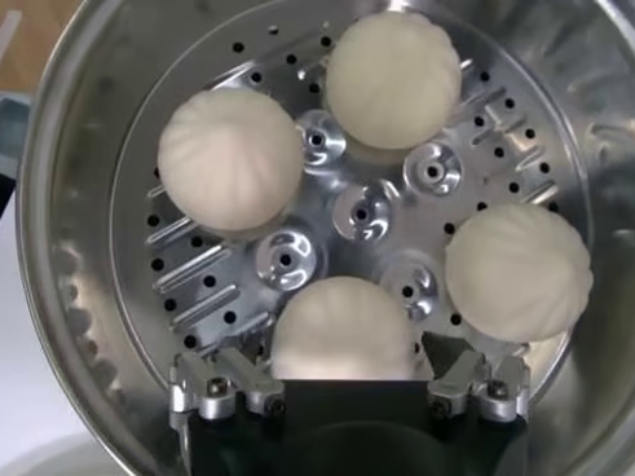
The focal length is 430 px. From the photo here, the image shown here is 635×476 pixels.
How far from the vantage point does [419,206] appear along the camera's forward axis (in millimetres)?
253

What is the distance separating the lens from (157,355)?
0.227 metres

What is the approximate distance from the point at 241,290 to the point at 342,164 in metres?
0.093

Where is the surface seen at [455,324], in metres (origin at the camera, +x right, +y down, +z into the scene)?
(0.081, 0.050, 0.250)

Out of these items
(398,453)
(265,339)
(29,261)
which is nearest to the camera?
(398,453)

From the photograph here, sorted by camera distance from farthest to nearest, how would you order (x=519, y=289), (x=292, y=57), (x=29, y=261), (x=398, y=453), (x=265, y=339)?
(x=292, y=57)
(x=265, y=339)
(x=519, y=289)
(x=29, y=261)
(x=398, y=453)

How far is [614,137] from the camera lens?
0.218 m

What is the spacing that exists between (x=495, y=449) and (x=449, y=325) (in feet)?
0.378

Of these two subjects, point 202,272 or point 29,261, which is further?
point 202,272

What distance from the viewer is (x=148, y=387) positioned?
225mm

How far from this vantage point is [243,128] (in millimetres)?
205

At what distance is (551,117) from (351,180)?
0.127 m

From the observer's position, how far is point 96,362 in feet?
0.582

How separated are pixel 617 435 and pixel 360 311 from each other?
0.125 m

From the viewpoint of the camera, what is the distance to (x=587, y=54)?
0.216m

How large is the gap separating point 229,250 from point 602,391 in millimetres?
196

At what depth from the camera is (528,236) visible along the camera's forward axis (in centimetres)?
20.6

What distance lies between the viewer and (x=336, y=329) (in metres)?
0.234

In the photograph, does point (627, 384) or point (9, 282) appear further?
point (9, 282)

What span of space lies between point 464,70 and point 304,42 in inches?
3.96

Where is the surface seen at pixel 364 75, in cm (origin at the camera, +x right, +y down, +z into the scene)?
(2.4, -8.3, 21.9)

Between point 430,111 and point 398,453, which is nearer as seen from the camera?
point 398,453

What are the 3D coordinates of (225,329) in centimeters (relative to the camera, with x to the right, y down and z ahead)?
(-5.1, 5.0, 23.6)
